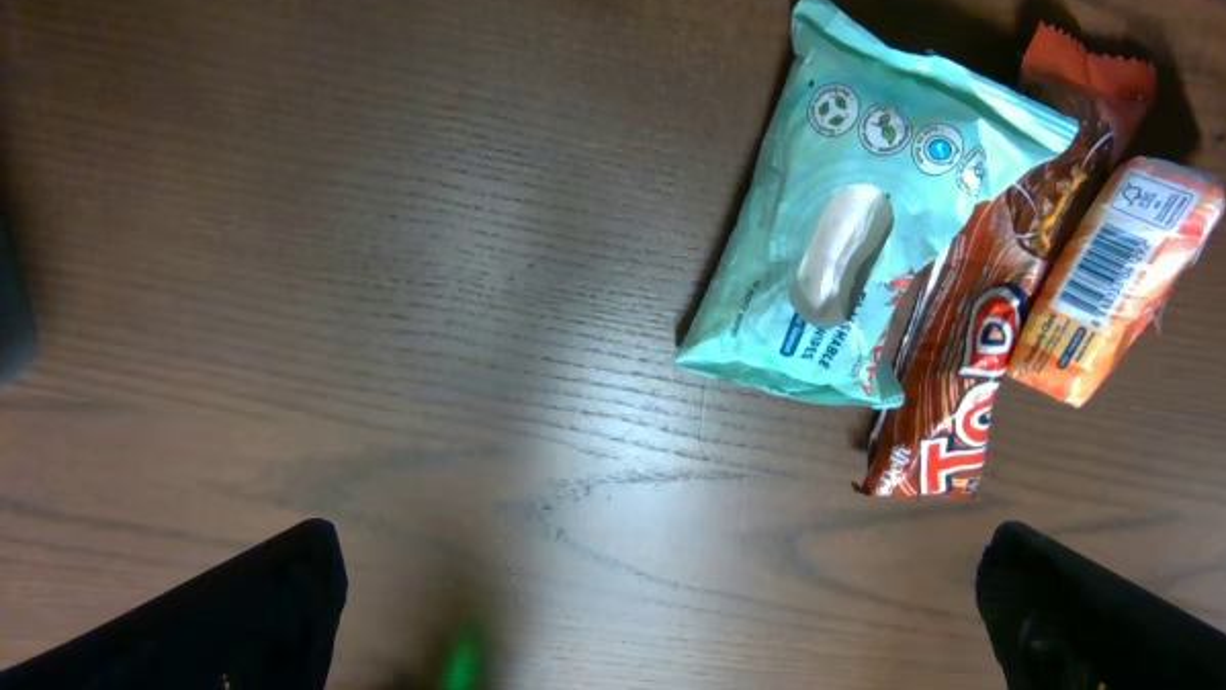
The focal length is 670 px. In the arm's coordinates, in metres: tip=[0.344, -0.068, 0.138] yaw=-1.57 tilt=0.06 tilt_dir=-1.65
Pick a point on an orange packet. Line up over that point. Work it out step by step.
Orange packet: at (1139, 238)
Where the gripper would land: (630, 228)
Error right in the picture ≈ 0.154 m
Error up in the picture ≈ 0.008 m
Picture right, in the arm's axes = (cos(yaw), sin(yaw)) = (cos(-1.57), sin(-1.57)) = (0.001, -1.000)
Picture up, in the arm's axes = (-sin(yaw), cos(yaw)) = (1.000, 0.001)
Move = error right · picture right + error up · picture up = 0.154 · (0.001, -1.000) + 0.008 · (1.000, 0.001) = (0.008, -0.154) m
Target = tip + move = (0.344, -0.068) + (0.008, -0.154) = (0.352, -0.222) m
Length of the move = √(0.008² + (-0.154)²) = 0.154 m
Lined up before moving (within 0.02 m)? 0.154 ≥ 0.02, so no
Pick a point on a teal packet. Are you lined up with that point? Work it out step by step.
Teal packet: at (903, 138)
Where the gripper would land: (630, 228)
Error right in the picture ≈ 0.073 m
Error up in the picture ≈ 0.038 m
Picture right, in the arm's axes = (cos(yaw), sin(yaw)) = (cos(-1.57), sin(-1.57)) = (0.001, -1.000)
Picture up, in the arm's axes = (-sin(yaw), cos(yaw)) = (1.000, 0.001)
Move = error right · picture right + error up · picture up = 0.073 · (0.001, -1.000) + 0.038 · (1.000, 0.001) = (0.038, -0.073) m
Target = tip + move = (0.344, -0.068) + (0.038, -0.073) = (0.382, -0.141) m
Length of the move = √(0.038² + (-0.073)²) = 0.082 m
Lined up (within 0.02 m)? 0.082 ≥ 0.02, so no
